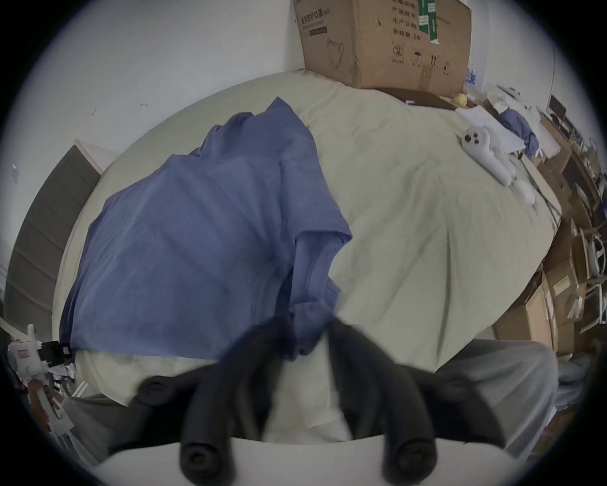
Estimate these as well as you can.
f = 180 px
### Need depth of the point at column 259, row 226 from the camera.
16.6 cm

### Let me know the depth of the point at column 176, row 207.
18.2 cm

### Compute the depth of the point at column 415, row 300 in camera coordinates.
13.0 cm

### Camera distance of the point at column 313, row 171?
17.5 cm

